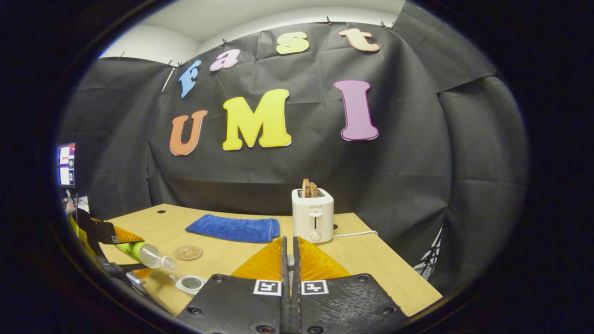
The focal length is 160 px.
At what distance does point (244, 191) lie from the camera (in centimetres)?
69.2

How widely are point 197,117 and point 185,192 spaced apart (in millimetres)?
496

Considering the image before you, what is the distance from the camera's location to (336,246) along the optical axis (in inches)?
15.83

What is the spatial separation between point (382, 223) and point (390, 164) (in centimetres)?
28.3

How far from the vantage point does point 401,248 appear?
0.514 meters

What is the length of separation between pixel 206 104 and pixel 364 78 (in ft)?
2.797

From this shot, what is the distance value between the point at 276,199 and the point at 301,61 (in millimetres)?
798

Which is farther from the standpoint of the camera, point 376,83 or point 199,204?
point 199,204

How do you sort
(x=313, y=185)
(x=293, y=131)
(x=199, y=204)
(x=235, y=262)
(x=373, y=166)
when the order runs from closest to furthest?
(x=235, y=262)
(x=313, y=185)
(x=373, y=166)
(x=293, y=131)
(x=199, y=204)

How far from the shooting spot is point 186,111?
2.533 feet

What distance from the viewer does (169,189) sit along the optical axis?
30.35 inches

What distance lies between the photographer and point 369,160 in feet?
1.928

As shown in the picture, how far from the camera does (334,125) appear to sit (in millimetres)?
610

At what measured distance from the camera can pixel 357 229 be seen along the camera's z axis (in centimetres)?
49.1

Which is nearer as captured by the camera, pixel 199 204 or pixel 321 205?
pixel 321 205

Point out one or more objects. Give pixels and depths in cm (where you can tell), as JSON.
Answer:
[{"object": "bottle", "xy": [144, 253]}, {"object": "teapot", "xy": [190, 283]}, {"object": "blue cloth", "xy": [232, 228], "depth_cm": 51.5}, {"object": "toaster", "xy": [312, 221], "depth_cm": 42.1}, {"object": "round coaster", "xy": [188, 252], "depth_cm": 31.9}]

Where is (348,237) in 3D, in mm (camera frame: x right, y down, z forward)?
(168, 258, 451)

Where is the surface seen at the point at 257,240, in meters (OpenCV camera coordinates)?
(-0.126, 0.269, 0.449)
